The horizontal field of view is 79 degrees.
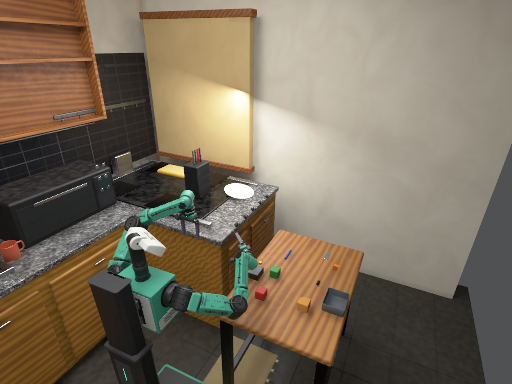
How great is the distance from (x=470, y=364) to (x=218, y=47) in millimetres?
3175

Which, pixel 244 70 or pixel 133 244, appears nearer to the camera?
pixel 133 244

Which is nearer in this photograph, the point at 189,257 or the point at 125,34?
the point at 189,257

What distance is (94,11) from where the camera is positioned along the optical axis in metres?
2.67

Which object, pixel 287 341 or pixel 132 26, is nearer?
pixel 287 341

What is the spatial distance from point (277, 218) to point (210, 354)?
151.0cm

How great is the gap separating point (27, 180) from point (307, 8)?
7.896ft

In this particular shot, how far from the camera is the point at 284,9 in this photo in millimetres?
2512

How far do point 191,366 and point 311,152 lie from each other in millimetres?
2002

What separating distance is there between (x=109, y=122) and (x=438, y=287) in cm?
343.0

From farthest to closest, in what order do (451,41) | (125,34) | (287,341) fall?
(125,34) > (451,41) > (287,341)

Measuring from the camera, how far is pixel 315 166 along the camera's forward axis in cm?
291.6

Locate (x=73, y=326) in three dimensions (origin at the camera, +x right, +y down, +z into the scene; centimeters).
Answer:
(-120.0, 88.5, 203.1)

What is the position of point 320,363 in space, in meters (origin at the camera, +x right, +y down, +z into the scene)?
(0.305, 0.810, 1.459)

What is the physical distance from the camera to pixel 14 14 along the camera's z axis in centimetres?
208.8

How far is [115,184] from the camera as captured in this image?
2755mm

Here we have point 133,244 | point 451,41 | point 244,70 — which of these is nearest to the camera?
point 133,244

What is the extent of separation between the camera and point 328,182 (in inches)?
114.95

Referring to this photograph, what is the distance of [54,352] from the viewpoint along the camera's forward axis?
76.47 inches

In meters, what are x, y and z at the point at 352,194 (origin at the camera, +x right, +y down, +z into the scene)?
(0.894, 0.023, 2.860)

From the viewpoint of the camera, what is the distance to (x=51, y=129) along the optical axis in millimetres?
2356

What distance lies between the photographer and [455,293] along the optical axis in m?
2.89

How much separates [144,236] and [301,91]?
6.460ft
